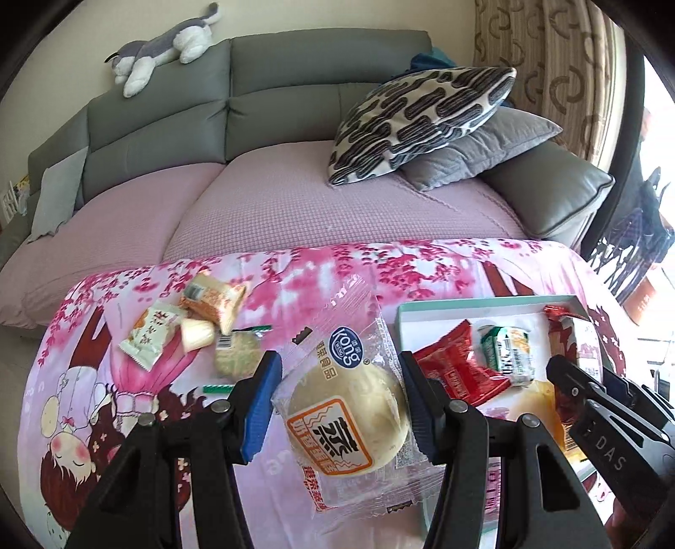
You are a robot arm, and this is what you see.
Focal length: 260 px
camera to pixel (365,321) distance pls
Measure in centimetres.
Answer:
11.0 cm
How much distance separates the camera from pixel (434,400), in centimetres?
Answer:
7.9 cm
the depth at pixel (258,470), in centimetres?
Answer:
17.6 cm
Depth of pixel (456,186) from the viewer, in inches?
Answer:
18.7 in
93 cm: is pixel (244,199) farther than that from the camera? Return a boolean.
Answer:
False
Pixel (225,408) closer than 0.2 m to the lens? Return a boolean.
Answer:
True
